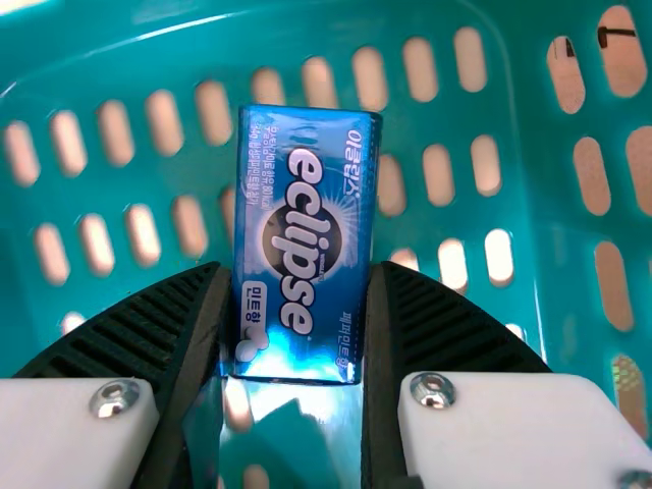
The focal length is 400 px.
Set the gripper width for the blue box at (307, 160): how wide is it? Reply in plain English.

A grasp on the blue box at (307, 160) requires a jaw opening of about 3.8 centimetres.

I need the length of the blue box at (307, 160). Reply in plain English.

Physically, the blue box at (307, 160) is about 7.6 centimetres in length.

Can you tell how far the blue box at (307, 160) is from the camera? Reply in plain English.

The blue box at (307, 160) appears at a camera distance of 10.7 centimetres.

